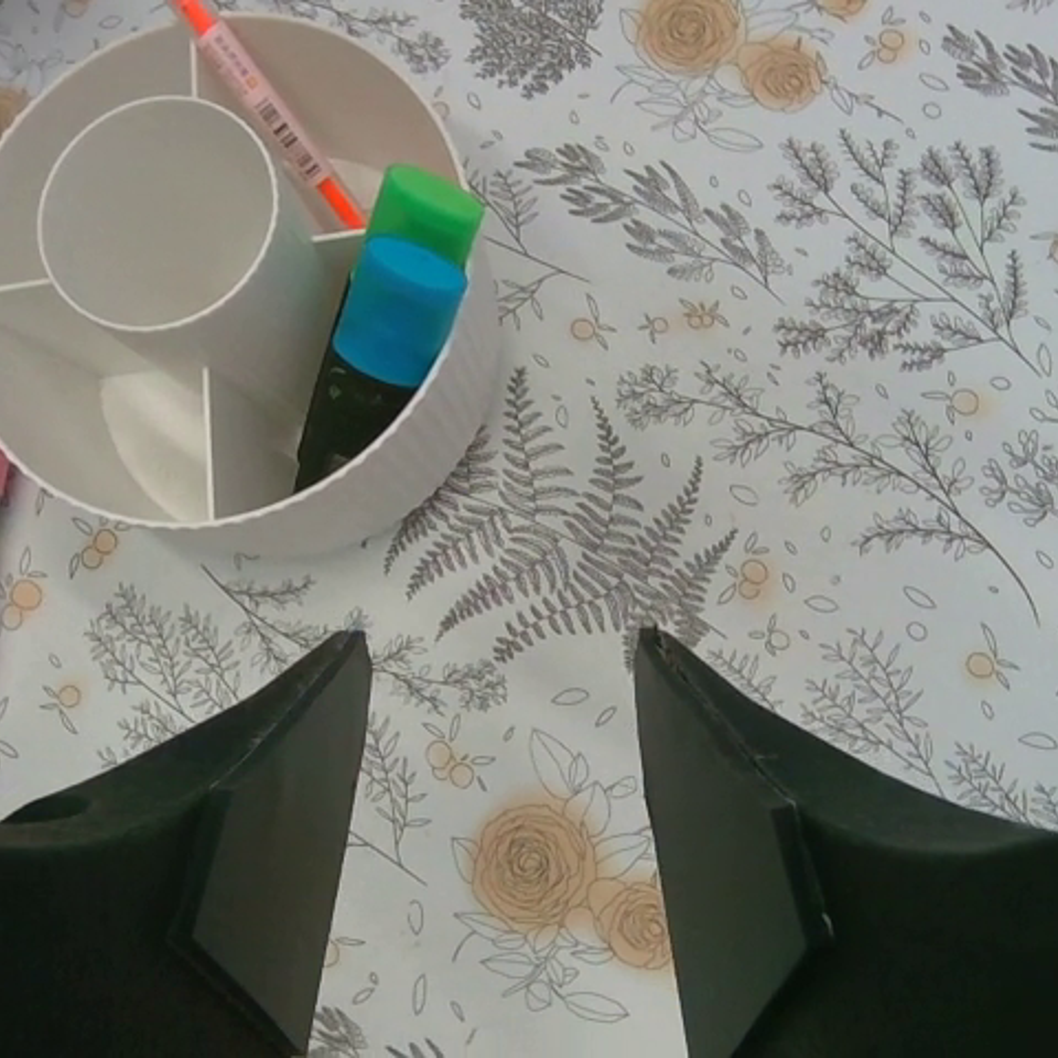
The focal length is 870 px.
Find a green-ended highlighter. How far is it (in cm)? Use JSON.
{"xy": [406, 287], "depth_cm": 20.2}
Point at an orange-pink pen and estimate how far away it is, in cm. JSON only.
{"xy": [225, 54], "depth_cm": 24.4}
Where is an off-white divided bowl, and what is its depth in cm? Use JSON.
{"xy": [142, 428], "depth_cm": 30.0}
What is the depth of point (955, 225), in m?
0.305
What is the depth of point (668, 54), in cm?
32.8
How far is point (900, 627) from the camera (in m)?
0.287
